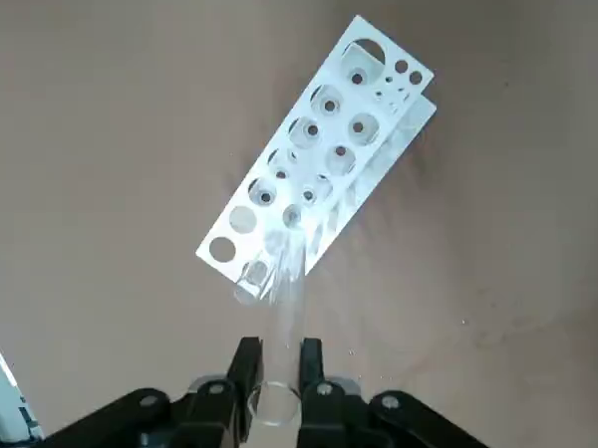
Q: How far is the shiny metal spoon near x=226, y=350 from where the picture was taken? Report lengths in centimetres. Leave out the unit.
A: no shiny metal spoon visible
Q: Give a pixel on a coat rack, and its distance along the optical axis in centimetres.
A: not in view
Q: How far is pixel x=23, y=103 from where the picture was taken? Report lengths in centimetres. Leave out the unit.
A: 41.0
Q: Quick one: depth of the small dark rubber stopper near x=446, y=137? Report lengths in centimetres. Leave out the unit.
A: not visible
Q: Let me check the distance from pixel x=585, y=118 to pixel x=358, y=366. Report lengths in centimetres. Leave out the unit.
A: 34.1
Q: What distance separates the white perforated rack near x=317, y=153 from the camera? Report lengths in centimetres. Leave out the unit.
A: 29.4
